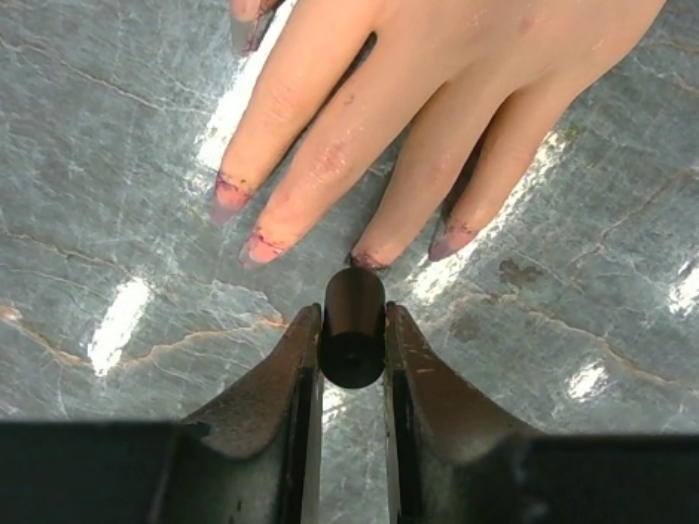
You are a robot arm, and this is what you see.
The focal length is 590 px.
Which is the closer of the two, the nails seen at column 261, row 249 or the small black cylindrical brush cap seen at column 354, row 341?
The small black cylindrical brush cap
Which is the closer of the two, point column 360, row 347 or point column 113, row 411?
Point column 360, row 347
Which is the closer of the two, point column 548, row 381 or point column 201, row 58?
Point column 201, row 58
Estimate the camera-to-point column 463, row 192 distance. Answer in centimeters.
16.4 cm
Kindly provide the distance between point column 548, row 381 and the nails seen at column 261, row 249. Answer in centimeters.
11.0 cm
